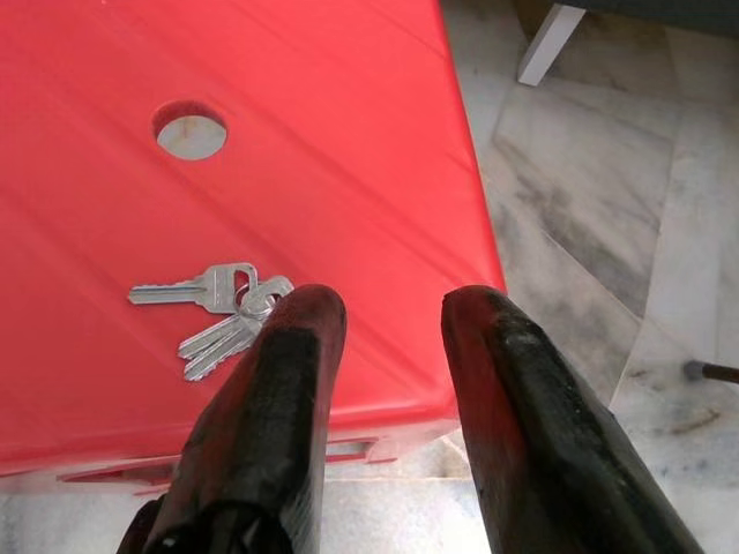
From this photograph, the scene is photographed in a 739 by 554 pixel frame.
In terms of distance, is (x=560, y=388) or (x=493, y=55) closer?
(x=560, y=388)

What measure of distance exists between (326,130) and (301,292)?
133mm

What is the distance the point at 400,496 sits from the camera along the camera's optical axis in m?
0.559

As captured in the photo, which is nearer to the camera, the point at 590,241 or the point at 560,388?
the point at 560,388

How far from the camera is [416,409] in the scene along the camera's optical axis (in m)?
0.180

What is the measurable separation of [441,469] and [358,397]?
0.459 meters

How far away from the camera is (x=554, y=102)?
32.47 inches

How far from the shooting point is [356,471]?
562 mm

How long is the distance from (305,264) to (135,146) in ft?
0.297

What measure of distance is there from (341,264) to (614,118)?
0.836m

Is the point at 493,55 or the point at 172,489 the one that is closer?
the point at 172,489

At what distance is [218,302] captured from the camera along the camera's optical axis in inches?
7.01

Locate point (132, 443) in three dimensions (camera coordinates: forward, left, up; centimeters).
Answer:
(16.3, 8.2, -6.1)

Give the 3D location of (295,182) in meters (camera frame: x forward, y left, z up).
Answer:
(0.201, 0.031, 0.038)

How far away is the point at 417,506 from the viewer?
55.9 cm

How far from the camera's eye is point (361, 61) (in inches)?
9.01

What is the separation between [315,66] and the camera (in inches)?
8.83

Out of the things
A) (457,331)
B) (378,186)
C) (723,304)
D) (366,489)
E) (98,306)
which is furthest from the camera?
(723,304)

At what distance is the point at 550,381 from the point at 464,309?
0.095ft

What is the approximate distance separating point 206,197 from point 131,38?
0.305 ft

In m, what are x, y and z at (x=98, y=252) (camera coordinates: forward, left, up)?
(0.180, 0.104, 0.008)

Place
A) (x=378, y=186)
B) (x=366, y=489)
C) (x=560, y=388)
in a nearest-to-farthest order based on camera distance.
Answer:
(x=560, y=388), (x=378, y=186), (x=366, y=489)

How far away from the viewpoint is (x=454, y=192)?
0.208 metres
